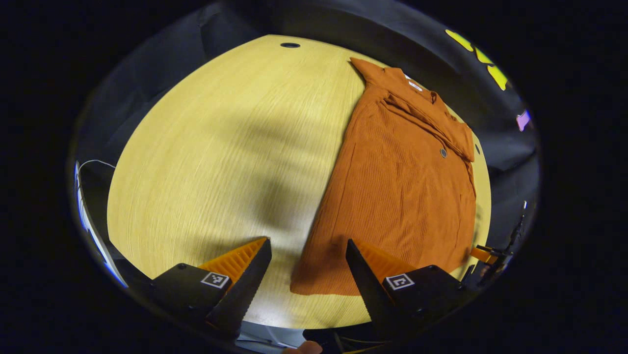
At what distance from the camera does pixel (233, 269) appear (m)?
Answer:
0.085
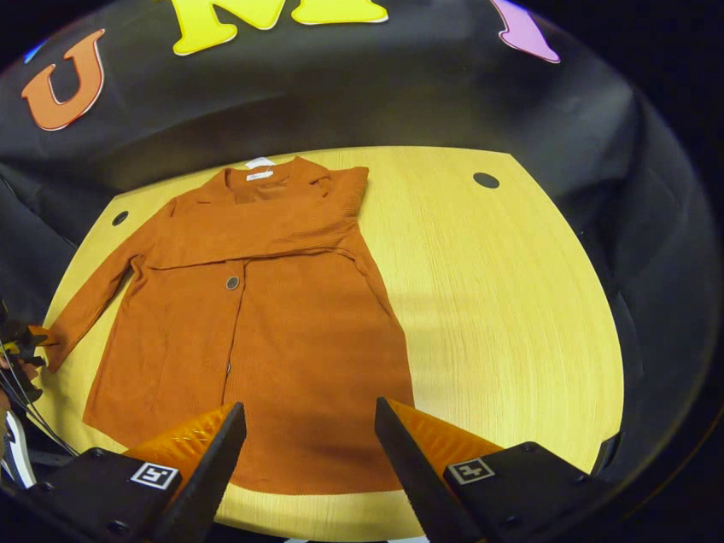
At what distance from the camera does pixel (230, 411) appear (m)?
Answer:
0.115
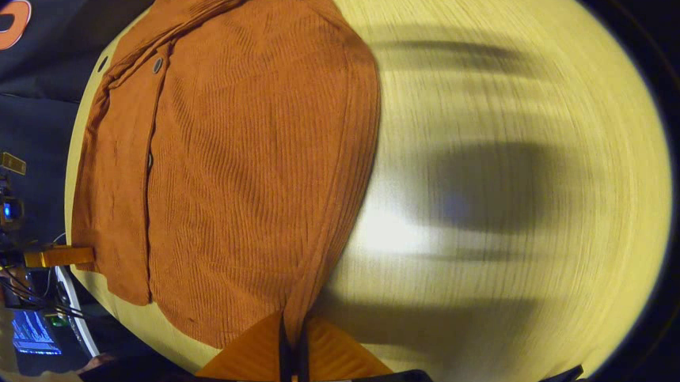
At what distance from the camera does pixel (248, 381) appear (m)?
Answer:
0.060
